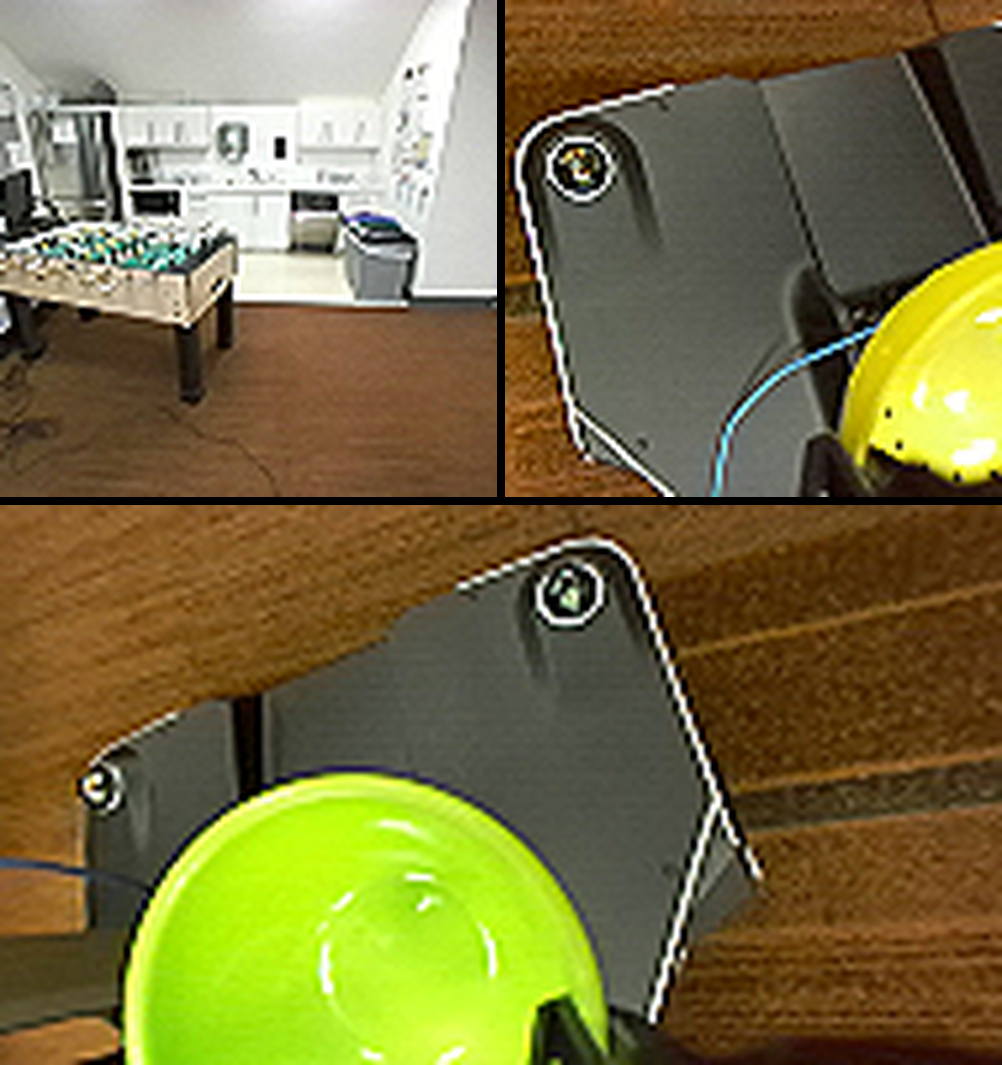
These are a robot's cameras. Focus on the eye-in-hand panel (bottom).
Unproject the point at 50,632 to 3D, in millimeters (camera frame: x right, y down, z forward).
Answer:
(-888, -301, 1062)

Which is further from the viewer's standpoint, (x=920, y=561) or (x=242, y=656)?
(x=242, y=656)

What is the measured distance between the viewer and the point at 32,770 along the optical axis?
103.3 cm

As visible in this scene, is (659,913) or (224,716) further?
(224,716)

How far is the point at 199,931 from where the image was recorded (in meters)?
0.153

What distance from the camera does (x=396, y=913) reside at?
169 mm

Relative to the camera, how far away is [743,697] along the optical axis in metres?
0.636

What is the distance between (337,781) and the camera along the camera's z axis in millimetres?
156

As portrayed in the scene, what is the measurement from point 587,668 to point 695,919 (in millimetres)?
201

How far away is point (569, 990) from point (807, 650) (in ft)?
2.037

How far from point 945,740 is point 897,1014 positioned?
0.299m

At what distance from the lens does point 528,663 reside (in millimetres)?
439

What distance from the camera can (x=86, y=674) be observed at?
39.78 inches

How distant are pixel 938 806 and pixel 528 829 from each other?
18.76 inches

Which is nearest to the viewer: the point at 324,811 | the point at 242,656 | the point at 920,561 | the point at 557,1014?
the point at 557,1014

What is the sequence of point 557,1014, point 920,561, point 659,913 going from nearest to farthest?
point 557,1014 < point 659,913 < point 920,561

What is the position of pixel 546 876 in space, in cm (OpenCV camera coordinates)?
(1.3, 2.6, 15.2)

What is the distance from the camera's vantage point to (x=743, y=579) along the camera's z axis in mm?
646

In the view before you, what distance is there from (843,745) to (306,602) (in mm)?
771

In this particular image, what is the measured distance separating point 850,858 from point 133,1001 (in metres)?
0.664

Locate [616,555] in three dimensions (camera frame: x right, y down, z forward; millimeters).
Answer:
(93, -183, 427)

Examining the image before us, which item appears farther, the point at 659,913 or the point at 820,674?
the point at 820,674

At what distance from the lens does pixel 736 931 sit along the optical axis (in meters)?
0.622
